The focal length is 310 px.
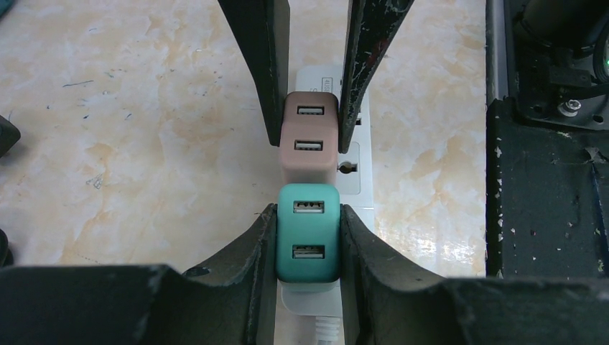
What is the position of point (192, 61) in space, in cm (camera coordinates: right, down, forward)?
(-10.1, -9.6, 26.7)

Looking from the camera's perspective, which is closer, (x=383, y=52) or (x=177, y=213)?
(x=383, y=52)

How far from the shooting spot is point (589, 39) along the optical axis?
23.7 centimetres

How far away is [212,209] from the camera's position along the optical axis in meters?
0.207

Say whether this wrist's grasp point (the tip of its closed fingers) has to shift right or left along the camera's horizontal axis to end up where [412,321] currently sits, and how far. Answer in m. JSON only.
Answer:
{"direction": "right", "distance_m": 0.016}

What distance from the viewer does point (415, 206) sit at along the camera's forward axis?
0.679ft

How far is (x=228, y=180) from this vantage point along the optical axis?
0.217 metres

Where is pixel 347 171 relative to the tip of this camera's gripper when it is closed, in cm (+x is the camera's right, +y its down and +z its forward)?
(2.6, -2.0, 5.9)

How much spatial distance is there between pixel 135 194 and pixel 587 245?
0.295 metres

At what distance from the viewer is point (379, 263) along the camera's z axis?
81mm

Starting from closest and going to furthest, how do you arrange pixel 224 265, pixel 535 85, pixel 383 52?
pixel 224 265 < pixel 383 52 < pixel 535 85

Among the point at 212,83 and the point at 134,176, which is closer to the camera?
the point at 134,176

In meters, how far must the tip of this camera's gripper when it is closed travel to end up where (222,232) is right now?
0.078

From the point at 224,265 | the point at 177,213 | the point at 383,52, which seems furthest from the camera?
the point at 177,213

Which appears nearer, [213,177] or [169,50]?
[213,177]

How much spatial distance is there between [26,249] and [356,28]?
0.239 m

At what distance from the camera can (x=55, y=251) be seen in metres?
0.196

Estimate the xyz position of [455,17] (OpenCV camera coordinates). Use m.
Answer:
(0.137, -0.145, 0.288)

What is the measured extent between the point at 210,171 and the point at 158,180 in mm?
37

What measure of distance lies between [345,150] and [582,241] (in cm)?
16.7

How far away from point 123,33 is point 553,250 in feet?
1.248

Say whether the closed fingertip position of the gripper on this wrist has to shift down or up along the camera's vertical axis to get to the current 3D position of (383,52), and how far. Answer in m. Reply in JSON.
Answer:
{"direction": "up", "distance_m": 0.062}

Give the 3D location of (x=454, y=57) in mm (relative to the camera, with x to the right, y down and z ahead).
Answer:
(125, -99, 266)

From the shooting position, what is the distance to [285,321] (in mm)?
177

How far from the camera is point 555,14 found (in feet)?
0.770

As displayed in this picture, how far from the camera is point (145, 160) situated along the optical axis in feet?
0.736

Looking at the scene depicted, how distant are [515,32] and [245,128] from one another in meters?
0.243
